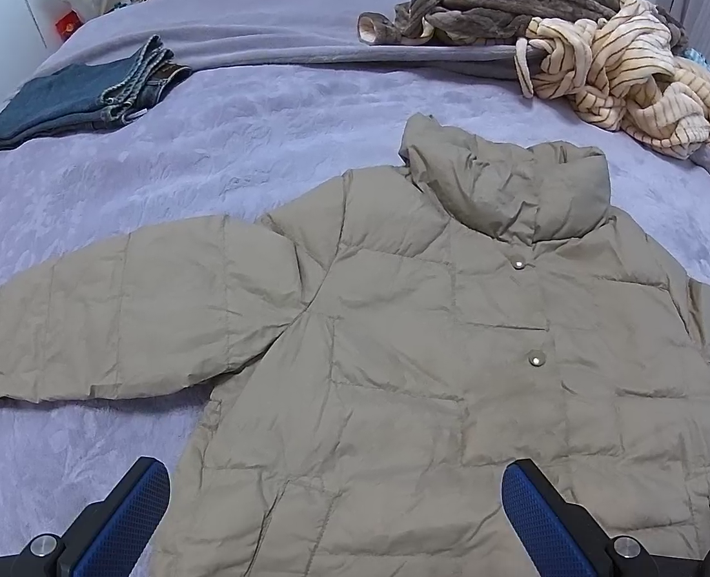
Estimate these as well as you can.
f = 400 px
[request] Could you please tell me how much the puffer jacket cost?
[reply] I'm sorry, but I can't tell the jacket's price from a photo.
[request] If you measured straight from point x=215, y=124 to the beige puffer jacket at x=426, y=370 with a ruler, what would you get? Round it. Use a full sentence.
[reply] Taking depth into account, point x=215, y=124 and the beige puffer jacket at x=426, y=370 are 43 centimeters apart.
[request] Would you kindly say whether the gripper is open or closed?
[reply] It is open
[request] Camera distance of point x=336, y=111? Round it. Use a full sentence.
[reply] Seen from the camera, point x=336, y=111 lies at a depth of 51 centimeters.
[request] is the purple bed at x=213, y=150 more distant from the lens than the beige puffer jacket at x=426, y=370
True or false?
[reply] true
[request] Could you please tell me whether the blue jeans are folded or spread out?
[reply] Folded
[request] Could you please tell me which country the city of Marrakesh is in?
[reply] Marrakesh is in Morocco.
